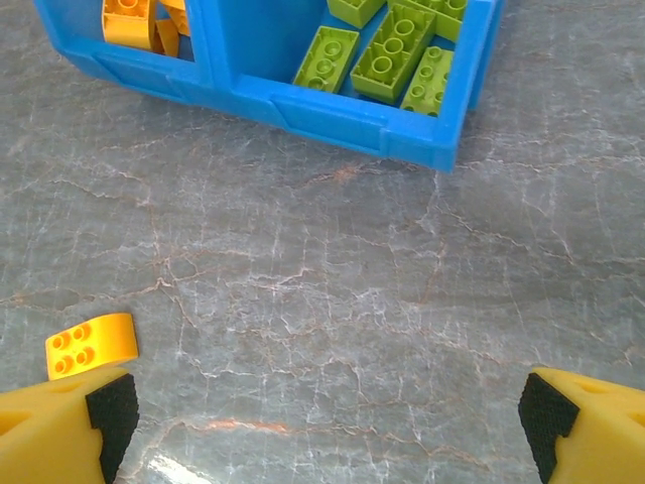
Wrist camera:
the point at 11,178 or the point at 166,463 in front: The point at 166,463
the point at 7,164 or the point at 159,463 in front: The point at 159,463
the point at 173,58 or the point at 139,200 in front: The point at 173,58
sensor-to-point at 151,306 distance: 27.6 centimeters
